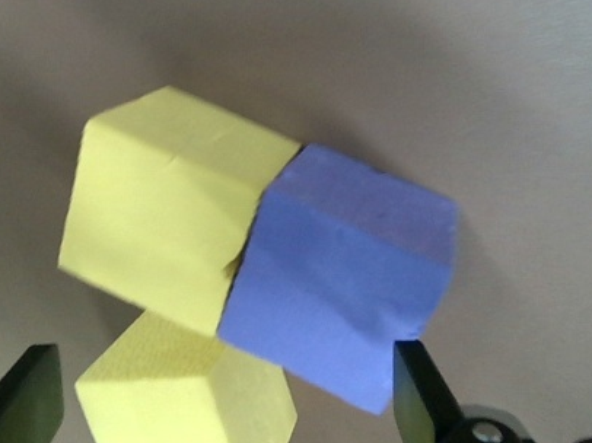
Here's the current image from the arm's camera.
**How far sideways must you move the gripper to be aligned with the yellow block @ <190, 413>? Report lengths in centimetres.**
1.6 centimetres to the left to line up with the yellow block @ <190, 413>.

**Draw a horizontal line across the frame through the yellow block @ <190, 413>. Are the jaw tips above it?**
Yes.

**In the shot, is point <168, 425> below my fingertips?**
Yes.

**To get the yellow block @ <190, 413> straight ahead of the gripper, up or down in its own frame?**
To aim directly at the yellow block @ <190, 413>, the end effector must shift, in its own frame, down.

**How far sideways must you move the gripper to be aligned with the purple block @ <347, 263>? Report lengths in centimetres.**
3.5 centimetres to the right to line up with the purple block @ <347, 263>.

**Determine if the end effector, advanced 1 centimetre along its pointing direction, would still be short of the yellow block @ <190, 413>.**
Yes

